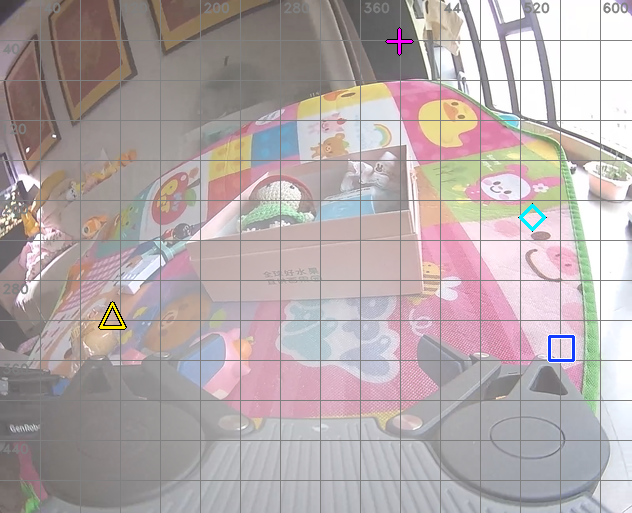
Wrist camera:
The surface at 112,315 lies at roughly 0.33 metres from the camera.
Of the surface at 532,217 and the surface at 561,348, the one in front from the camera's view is the surface at 561,348.
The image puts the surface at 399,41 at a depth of 0.83 metres.
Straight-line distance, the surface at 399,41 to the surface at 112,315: 1.18 metres.
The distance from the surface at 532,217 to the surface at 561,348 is 0.18 metres.
